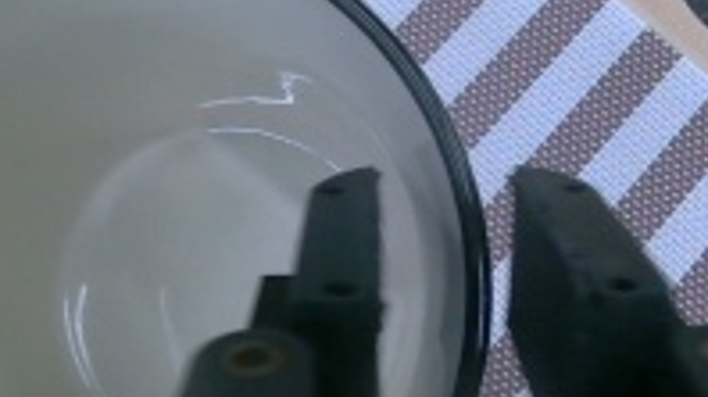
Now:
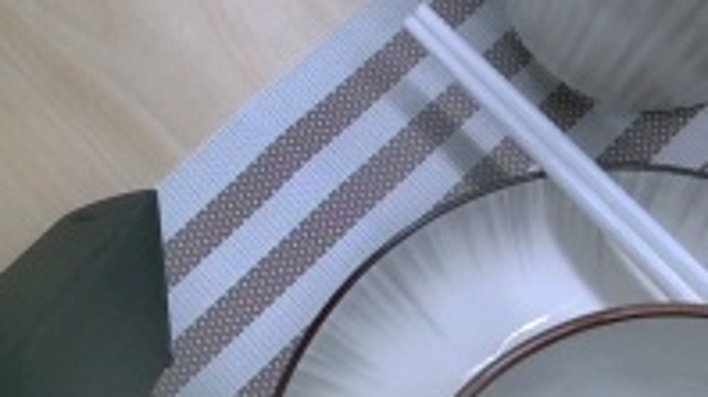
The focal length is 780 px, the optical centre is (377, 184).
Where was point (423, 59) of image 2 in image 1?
out of view
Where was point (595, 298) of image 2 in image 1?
out of view
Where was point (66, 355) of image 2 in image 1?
on the gripper
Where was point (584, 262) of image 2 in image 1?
out of view
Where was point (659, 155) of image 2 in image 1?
out of view
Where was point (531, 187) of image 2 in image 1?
out of view
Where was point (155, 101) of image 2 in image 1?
out of view
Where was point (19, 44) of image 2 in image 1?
out of view
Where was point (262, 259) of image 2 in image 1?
out of view
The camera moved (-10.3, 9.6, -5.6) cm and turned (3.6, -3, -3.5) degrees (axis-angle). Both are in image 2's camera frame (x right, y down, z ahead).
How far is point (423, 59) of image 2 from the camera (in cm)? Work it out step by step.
In image 1: out of view, so can't triangulate
Estimated depth ~ 23.3 cm
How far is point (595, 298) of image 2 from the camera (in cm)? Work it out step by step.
In image 1: out of view, so can't triangulate
Estimated depth ~ 20.7 cm
